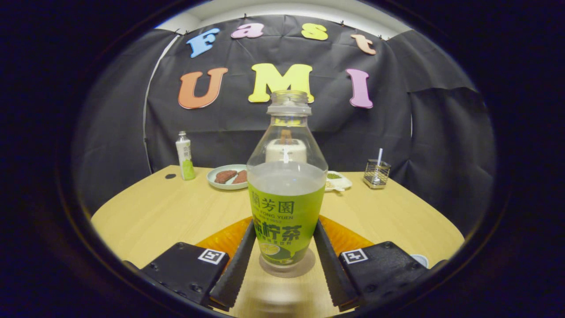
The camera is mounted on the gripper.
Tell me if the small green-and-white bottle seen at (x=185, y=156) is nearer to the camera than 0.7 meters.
yes
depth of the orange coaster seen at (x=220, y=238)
0.091 meters
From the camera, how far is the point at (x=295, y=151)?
0.096 meters
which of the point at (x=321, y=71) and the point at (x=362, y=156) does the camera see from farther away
the point at (x=362, y=156)
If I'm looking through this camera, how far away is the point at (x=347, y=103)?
0.698 meters
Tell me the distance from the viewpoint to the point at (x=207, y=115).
0.648 meters
